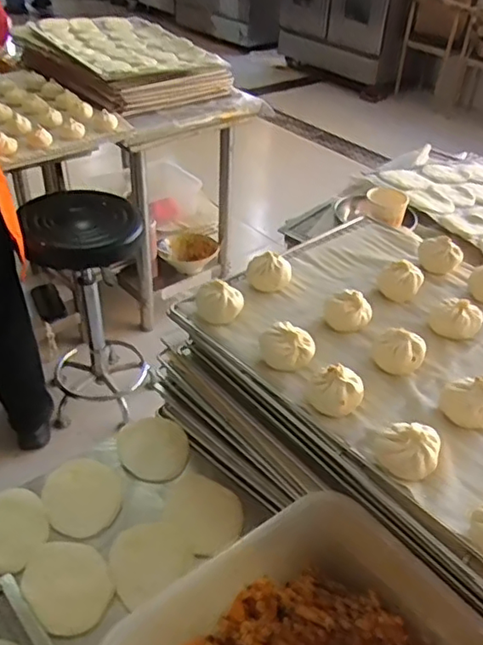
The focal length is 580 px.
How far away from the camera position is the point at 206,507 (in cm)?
68.0

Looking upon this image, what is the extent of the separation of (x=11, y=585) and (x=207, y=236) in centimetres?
174.8

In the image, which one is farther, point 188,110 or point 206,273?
point 206,273

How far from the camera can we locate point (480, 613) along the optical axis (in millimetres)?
467

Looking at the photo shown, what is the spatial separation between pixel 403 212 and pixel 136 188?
108.8cm

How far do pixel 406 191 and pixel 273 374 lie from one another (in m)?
0.723

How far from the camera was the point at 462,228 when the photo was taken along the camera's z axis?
1.071 m

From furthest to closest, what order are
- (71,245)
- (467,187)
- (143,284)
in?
(143,284), (71,245), (467,187)

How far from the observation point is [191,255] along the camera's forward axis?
7.389 ft

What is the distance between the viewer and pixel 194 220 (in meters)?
2.315

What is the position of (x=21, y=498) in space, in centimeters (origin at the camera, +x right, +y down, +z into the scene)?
(-25.3, 20.3, 67.4)

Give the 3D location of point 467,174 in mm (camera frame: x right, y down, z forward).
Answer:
(512, -336, 1312)

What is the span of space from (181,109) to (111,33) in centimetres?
47.4

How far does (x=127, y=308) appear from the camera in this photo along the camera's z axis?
210.4 cm

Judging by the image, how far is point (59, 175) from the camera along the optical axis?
167.6 centimetres

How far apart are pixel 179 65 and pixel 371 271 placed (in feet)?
3.785

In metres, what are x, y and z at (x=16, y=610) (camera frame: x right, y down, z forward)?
(-0.224, 0.287, 0.579)

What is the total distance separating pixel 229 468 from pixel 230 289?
0.221m

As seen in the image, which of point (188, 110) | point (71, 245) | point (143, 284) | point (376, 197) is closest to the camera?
point (376, 197)

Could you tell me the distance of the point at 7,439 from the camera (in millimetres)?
1690

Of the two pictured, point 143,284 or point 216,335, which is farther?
point 143,284

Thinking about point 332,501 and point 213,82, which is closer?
point 332,501

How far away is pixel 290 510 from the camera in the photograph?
54.8cm
